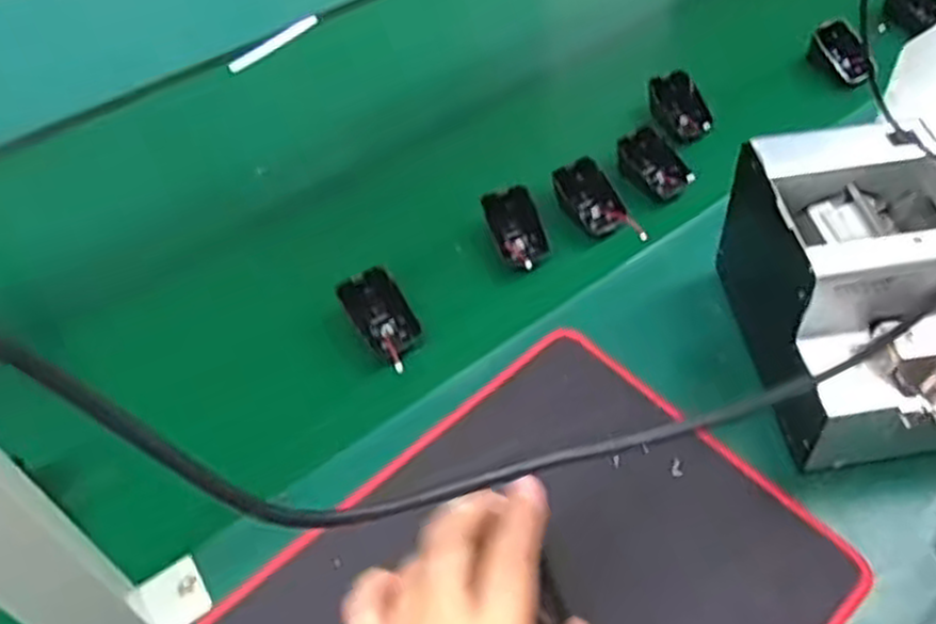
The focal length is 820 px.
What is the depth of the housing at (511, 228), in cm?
69.5
